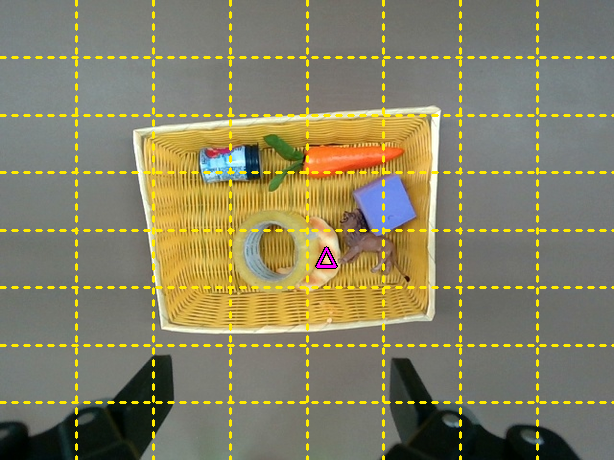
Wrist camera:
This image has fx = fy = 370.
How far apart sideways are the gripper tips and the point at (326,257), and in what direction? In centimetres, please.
Probably 3.7 cm right.

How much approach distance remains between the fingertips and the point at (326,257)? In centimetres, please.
36.5 cm from the fingertips.

